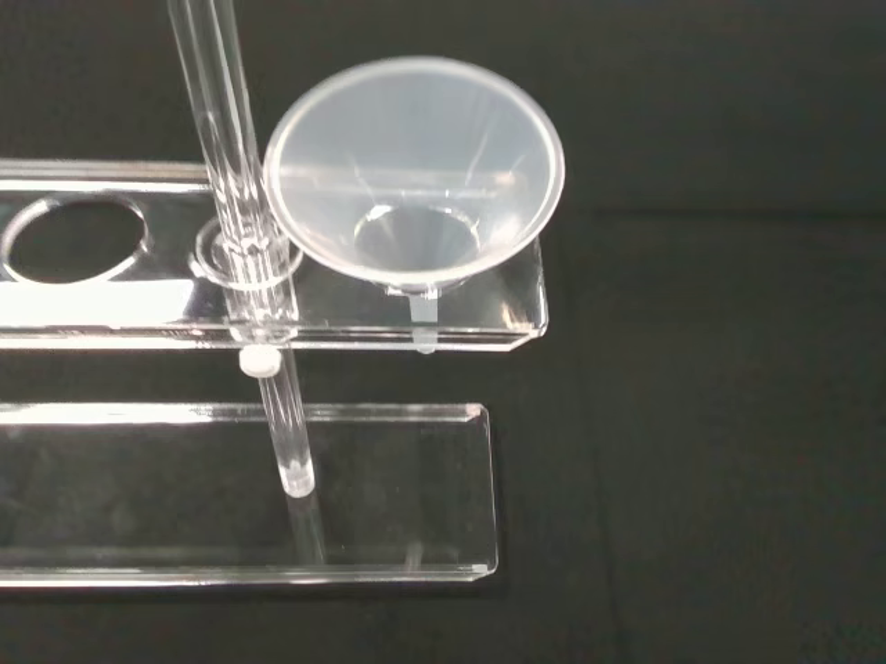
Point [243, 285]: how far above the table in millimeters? 185 millimetres
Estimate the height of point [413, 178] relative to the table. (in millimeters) 199 millimetres
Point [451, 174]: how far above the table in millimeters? 201 millimetres
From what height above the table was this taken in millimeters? 398 millimetres
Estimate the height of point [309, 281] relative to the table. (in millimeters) 185 millimetres
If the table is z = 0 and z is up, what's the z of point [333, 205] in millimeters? 205 millimetres
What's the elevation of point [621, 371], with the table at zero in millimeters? 0 millimetres
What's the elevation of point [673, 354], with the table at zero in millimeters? 0 millimetres
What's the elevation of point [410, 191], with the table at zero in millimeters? 196 millimetres
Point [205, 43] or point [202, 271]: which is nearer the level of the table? point [202, 271]
